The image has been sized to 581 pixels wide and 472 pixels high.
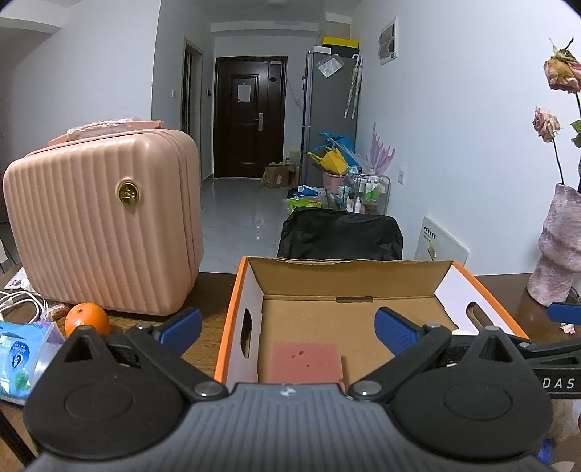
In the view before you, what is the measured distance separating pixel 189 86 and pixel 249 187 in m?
1.76

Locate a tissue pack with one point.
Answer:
(21, 359)

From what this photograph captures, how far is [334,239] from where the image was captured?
1.11 m

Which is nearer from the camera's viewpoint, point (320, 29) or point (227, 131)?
point (320, 29)

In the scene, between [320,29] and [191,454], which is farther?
[320,29]

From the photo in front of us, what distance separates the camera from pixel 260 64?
373.2cm

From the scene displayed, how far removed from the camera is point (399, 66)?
1.49 metres

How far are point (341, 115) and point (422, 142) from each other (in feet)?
4.80

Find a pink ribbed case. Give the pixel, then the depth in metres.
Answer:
(105, 222), 0.256 metres

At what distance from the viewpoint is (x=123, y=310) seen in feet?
1.03

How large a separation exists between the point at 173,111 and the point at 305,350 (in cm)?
306.3

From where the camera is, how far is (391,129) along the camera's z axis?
1.75 meters

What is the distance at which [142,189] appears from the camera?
0.24 m

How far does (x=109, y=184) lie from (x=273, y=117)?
4404mm

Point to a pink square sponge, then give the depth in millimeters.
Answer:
(303, 361), 250 millimeters

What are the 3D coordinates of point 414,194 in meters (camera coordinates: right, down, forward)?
(0.737, -0.285, 1.471)

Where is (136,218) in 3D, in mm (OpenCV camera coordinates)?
(-164, -27, 258)

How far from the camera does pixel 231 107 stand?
13.234ft

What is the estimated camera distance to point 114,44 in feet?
5.43

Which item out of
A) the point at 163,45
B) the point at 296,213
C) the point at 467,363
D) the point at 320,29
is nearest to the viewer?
the point at 467,363
